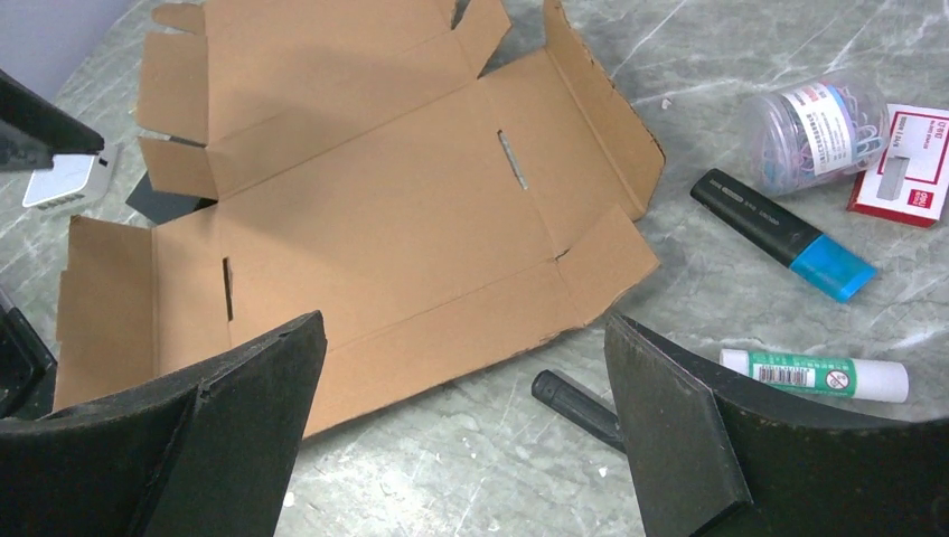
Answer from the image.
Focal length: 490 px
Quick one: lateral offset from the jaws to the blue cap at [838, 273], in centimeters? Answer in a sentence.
The side offset from the fingertips to the blue cap at [838, 273] works out to 19.6 cm to the right.
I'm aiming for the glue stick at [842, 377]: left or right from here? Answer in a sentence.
To line up with the glue stick at [842, 377], the gripper must shift right.
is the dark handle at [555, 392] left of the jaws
Nope.
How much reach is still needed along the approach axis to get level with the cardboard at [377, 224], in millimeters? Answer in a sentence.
Only counting the approach direction, the cardboard at [377, 224] is forward of the fingertip plane by 198 mm.
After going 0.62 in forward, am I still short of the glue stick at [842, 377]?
Yep.
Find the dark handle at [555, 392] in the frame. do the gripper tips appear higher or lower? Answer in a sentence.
The gripper tips are higher in the frame.
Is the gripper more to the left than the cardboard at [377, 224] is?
Nope.
